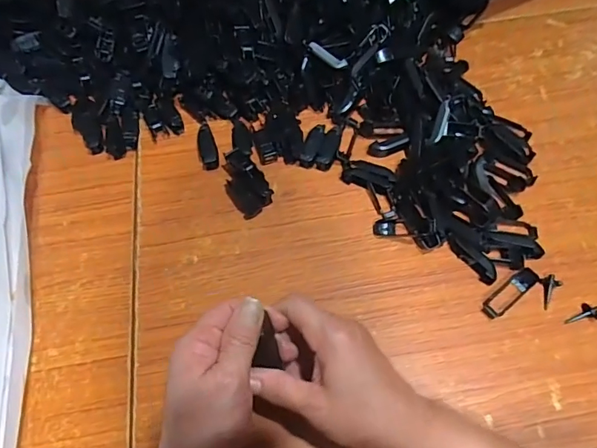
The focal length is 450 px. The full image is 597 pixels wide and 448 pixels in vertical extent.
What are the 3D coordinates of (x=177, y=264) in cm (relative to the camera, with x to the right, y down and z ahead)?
(-11.4, 3.8, 42.4)

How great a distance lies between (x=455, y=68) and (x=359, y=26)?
11.9cm

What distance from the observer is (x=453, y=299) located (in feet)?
1.309

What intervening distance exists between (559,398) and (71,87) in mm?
566

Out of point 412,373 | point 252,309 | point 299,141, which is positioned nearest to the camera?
point 252,309

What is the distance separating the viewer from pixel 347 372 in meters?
0.291

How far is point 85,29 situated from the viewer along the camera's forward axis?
503mm

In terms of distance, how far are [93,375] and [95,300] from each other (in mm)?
66

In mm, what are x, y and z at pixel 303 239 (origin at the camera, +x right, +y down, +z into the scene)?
(5, 15, 434)

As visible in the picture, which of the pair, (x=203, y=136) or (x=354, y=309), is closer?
(x=354, y=309)

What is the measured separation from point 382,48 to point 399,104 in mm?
67

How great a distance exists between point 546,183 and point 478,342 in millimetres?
181

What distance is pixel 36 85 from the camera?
511mm

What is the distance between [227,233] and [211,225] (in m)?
0.019

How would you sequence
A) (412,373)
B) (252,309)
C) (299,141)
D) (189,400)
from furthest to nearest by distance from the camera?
(299,141) > (412,373) > (252,309) > (189,400)

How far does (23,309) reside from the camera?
38.5cm

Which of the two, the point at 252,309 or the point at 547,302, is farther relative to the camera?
the point at 547,302

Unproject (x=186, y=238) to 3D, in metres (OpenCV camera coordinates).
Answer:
(-0.108, 0.014, 0.435)

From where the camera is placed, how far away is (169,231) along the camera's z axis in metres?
0.438

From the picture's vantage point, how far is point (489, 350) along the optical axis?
37.6 cm

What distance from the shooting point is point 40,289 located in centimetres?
41.9

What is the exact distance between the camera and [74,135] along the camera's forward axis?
0.496 meters

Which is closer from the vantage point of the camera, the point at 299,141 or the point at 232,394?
the point at 232,394
